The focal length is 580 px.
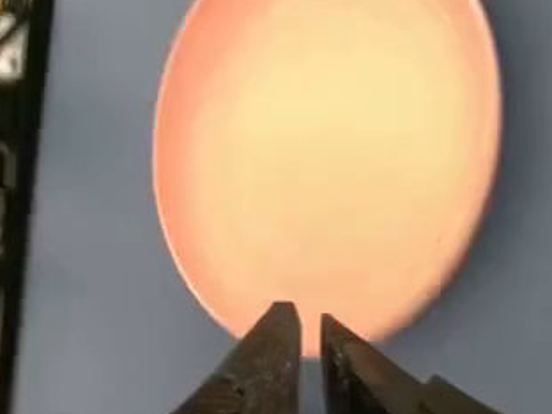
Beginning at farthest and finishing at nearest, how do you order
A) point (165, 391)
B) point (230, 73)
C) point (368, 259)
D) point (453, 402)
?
point (165, 391) > point (230, 73) > point (368, 259) > point (453, 402)

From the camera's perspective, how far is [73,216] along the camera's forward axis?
0.437 metres

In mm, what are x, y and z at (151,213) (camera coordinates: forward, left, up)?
(365, 81, -4)

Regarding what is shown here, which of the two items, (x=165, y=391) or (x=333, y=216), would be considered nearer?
(x=333, y=216)

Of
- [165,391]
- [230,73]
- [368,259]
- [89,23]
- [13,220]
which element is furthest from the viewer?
[13,220]

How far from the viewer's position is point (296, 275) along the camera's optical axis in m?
0.272

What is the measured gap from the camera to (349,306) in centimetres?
24.7

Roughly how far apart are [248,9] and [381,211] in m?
0.125

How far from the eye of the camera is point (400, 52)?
0.774 feet

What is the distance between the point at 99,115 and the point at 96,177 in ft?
0.148

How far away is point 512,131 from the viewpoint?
0.211 m

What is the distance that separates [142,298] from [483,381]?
22.6 centimetres

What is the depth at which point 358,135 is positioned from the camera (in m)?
0.252

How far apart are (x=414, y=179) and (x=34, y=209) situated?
14.35 inches

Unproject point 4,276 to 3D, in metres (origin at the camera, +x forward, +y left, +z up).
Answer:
(0.486, 0.238, -0.061)

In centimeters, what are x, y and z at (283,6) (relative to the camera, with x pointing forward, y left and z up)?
(27.9, -0.3, 9.6)

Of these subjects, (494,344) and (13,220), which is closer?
(494,344)

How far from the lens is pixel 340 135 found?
0.846 feet

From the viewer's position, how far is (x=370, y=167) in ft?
0.810

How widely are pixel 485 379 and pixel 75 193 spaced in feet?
1.081

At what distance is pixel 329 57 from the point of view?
0.262 m

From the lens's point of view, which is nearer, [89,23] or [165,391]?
[165,391]

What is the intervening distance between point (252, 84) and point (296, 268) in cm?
9.7
